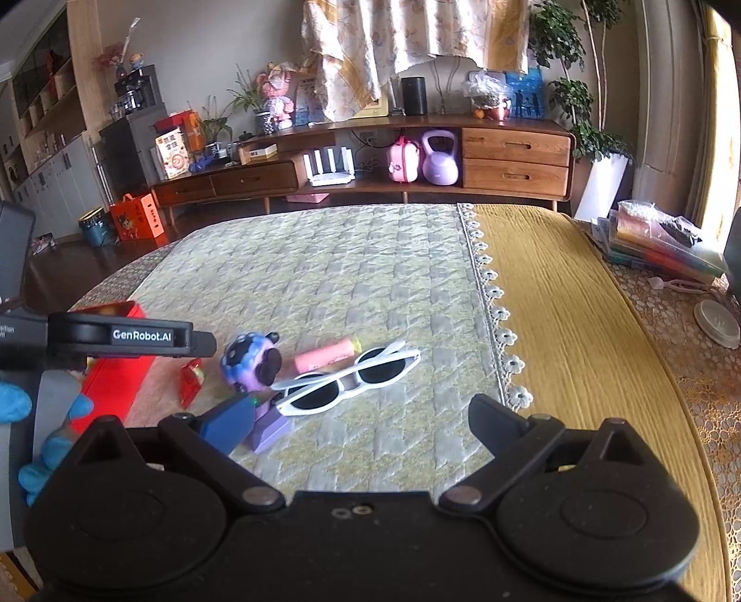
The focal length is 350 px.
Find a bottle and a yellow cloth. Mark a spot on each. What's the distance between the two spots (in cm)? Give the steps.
Bottle: pixel (317, 358), depth ~ 30.0 cm
Yellow cloth: pixel (593, 364), depth ~ 26.3 cm
Offset across the image ~ 25.0 cm
Depth offset = 30.0 - 26.3 = 3.7 cm
Distance = sqrt(offset across the image**2 + depth offset**2) = sqrt(25.0**2 + 3.7**2) = 25.3 cm
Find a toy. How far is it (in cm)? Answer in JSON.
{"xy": [250, 360], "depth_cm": 26.4}
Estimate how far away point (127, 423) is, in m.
0.274
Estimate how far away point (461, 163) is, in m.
1.434
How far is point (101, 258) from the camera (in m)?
2.021
